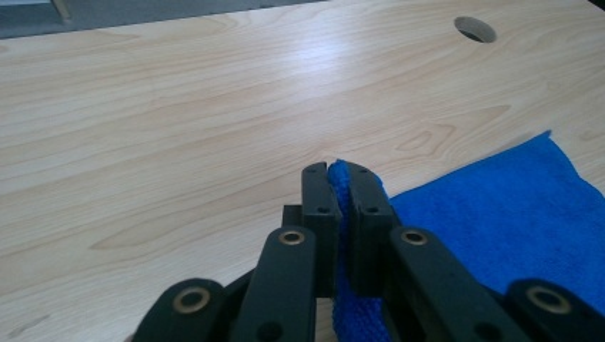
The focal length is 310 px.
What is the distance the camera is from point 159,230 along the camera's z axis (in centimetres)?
16.4

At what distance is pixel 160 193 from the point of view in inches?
6.93

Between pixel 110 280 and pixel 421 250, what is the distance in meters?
0.147

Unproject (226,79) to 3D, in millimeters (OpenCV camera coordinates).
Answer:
(-59, -70, 235)

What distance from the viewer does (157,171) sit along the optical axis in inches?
7.21

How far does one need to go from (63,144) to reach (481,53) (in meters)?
0.367

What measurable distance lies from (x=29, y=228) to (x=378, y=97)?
0.238 metres

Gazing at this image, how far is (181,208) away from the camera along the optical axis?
6.82 inches

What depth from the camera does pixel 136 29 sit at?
0.251m

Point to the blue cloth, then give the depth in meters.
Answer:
(514,214), 0.203 meters

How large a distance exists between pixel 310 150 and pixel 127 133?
0.384ft

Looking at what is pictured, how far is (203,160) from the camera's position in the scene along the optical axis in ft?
0.631

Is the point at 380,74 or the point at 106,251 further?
the point at 380,74

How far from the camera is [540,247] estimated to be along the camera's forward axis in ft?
0.633

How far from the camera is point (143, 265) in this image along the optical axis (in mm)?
154

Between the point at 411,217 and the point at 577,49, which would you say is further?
the point at 577,49

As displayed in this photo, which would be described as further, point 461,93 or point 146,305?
point 461,93

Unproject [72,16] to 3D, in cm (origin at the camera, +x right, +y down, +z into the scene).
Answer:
(-83.9, -56.3, 111.5)
